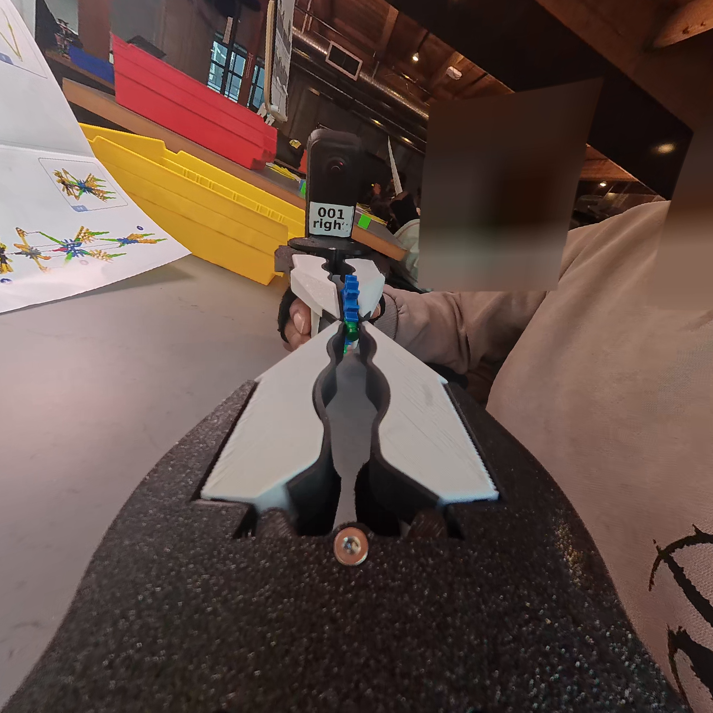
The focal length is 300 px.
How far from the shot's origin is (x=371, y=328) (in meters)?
0.128

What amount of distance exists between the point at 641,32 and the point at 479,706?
15.406 ft

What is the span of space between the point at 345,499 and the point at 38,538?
0.165 m

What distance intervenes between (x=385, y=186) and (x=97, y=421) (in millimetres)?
5332

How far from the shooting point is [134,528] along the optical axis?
0.058 meters

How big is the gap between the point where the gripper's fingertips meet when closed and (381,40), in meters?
6.612

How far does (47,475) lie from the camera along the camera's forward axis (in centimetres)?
15.8

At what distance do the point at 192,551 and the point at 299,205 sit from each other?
2.361 feet

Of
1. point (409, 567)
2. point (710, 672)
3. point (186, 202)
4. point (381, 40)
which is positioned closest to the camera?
point (409, 567)

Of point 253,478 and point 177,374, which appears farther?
point 177,374

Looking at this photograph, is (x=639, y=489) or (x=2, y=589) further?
(x=639, y=489)

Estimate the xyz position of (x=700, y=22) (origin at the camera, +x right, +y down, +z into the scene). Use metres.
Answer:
(2.640, -2.566, 2.295)

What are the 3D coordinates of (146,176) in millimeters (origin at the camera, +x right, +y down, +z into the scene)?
(-272, -233, 388)

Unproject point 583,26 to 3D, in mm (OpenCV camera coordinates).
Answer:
(2028, -2951, 2676)

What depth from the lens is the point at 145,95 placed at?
1.907 feet

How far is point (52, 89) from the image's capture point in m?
0.314

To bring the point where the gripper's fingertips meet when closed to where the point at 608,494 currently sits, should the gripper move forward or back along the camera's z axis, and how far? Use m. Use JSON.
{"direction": "forward", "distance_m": 0.065}

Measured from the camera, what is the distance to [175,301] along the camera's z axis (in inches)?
13.27

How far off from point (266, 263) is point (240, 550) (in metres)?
0.455

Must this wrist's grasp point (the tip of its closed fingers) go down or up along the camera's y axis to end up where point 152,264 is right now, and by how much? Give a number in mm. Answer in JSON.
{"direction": "up", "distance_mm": 92}

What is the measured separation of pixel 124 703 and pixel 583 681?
58 millimetres

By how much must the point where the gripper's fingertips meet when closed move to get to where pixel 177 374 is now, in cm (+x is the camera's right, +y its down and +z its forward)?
(-15.2, 2.9, 10.1)

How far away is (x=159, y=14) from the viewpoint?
340.8 cm

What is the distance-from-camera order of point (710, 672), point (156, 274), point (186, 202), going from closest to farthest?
point (710, 672) → point (156, 274) → point (186, 202)

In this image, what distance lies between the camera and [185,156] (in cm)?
54.2

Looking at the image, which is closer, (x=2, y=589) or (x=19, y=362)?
(x=2, y=589)

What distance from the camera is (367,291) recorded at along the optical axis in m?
0.179
